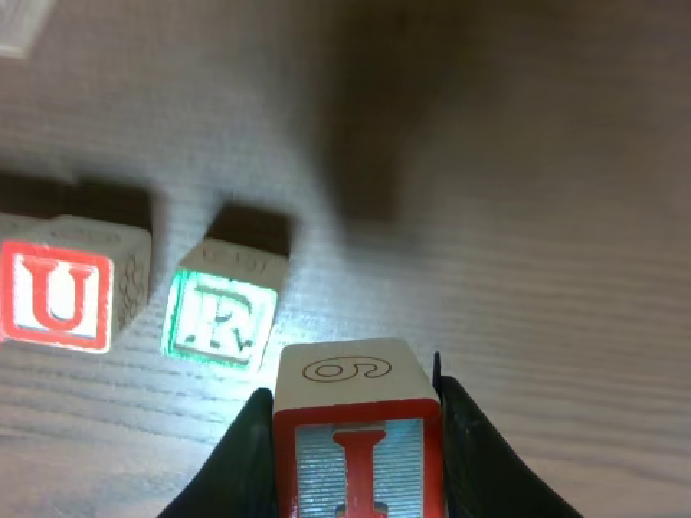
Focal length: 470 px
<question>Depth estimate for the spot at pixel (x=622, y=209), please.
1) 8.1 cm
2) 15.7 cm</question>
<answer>2)</answer>
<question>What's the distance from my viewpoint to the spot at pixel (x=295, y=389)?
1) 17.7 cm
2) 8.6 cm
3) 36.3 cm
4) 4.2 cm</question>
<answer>2)</answer>
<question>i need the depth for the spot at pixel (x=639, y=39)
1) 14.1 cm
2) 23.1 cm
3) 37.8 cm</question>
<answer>1)</answer>
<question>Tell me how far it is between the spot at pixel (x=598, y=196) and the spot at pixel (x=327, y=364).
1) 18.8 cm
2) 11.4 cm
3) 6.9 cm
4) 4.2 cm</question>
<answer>2)</answer>
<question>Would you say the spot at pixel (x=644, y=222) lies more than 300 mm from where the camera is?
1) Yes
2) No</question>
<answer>2)</answer>
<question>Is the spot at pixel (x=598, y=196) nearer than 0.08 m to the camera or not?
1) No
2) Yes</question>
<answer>1)</answer>
